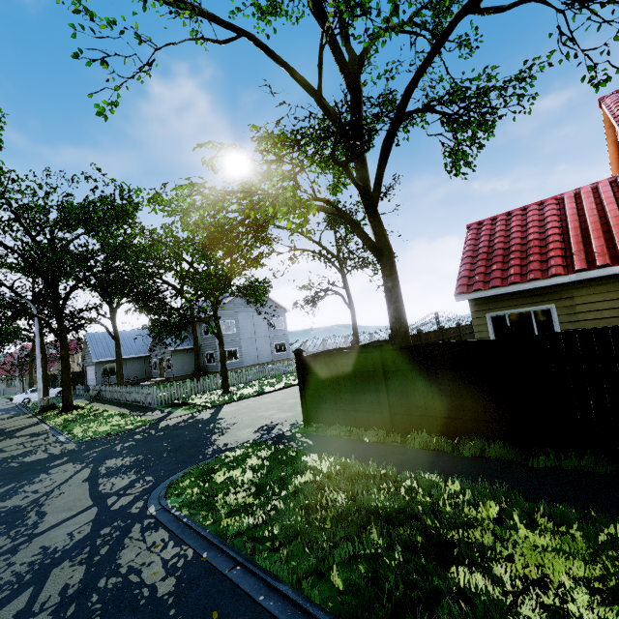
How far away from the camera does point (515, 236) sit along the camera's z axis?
1165 centimetres

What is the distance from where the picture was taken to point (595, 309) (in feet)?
30.2

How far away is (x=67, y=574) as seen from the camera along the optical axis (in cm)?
414

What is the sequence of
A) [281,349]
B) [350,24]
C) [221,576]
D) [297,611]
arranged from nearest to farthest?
[297,611], [221,576], [350,24], [281,349]

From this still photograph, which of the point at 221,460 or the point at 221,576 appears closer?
the point at 221,576

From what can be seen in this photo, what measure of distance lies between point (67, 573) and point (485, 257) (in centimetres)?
1376

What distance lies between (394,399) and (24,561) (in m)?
7.04

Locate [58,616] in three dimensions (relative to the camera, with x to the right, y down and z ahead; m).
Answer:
(-2.79, 3.41, 3.44)

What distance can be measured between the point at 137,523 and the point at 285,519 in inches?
102

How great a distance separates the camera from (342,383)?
8.52 metres

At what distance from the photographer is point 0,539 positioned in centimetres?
529

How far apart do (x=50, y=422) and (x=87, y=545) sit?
16.4 meters

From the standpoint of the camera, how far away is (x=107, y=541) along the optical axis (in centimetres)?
479

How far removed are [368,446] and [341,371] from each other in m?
2.07

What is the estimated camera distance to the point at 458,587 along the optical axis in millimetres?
3084

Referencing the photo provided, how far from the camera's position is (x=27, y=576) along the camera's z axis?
4.19 metres

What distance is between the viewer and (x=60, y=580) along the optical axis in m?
4.02

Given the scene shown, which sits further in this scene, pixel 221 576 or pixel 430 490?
pixel 430 490

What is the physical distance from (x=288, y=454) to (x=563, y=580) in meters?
5.19

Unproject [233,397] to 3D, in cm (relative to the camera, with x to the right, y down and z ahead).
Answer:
(-412, 475, 1678)

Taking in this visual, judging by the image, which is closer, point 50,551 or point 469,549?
point 469,549

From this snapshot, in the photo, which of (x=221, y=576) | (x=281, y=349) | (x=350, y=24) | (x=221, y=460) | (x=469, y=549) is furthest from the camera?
(x=281, y=349)

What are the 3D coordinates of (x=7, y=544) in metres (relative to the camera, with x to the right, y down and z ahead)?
(-4.98, 3.87, 5.10)
